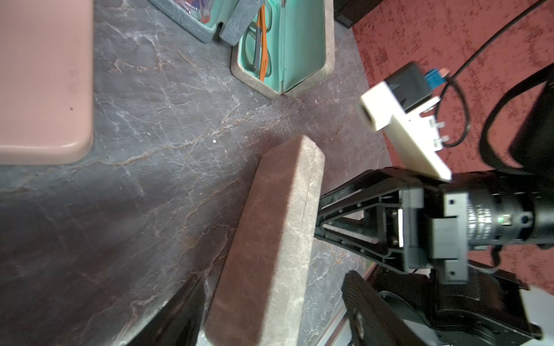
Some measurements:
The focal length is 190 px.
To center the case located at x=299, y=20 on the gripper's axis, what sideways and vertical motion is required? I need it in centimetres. 3.1 to the right and 13.7 up
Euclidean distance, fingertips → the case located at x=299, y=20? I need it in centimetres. 27.9
